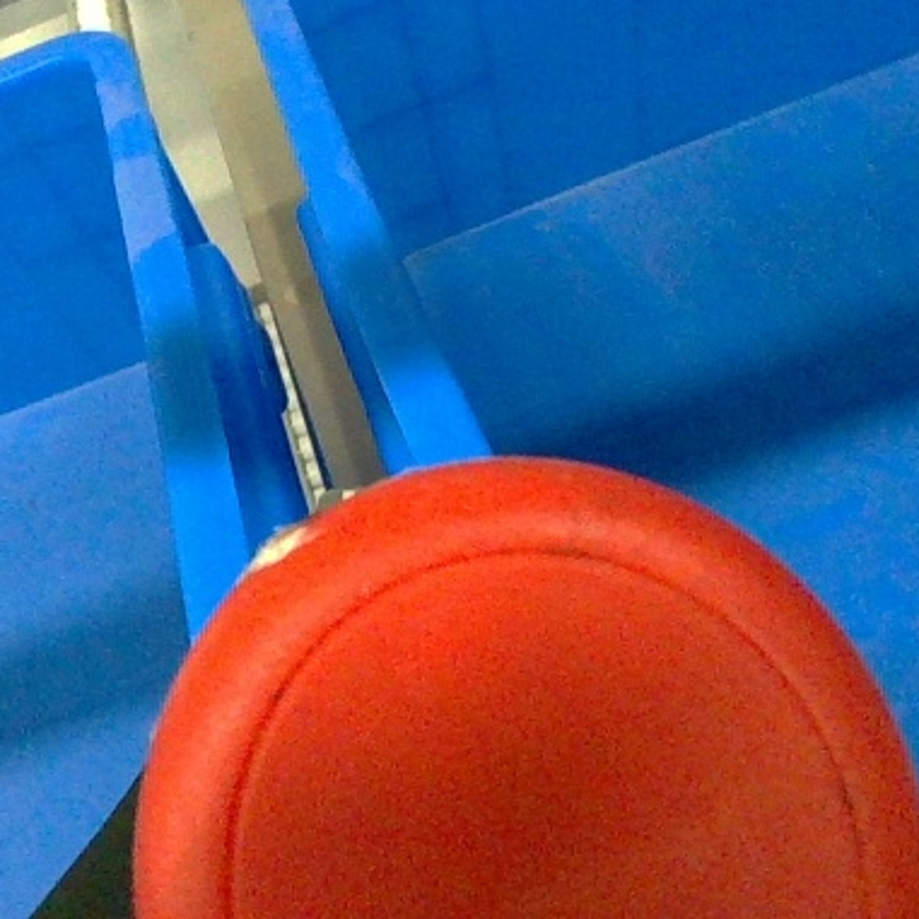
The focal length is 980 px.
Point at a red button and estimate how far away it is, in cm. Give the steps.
Pixel: (541, 715)
Endpoints: (172, 688), (879, 688)
Size in pixels = 879 - 172 = 707 px
Physical size ≈ 5.1 cm
Distance = focal length × physical size / size in pixels = 980 × 5.1 / 707 = 7.1 cm
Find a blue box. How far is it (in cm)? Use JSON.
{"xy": [722, 124], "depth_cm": 44.1}
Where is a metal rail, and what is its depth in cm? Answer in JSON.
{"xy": [242, 150], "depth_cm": 49.6}
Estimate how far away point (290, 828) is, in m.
0.07
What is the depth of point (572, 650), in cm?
6.7
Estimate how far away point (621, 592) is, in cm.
6.8
